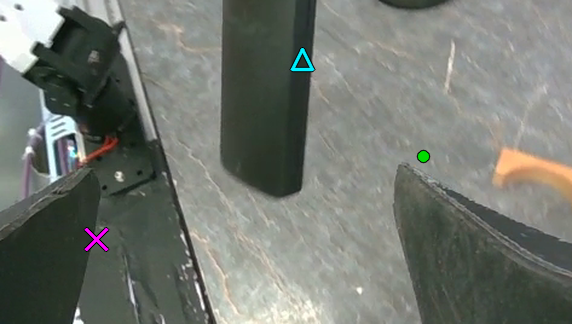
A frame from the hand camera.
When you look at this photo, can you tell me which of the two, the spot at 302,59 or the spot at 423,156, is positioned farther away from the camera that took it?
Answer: the spot at 423,156
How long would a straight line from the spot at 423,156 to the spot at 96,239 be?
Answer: 33.0 cm
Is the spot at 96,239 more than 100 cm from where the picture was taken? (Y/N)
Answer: N
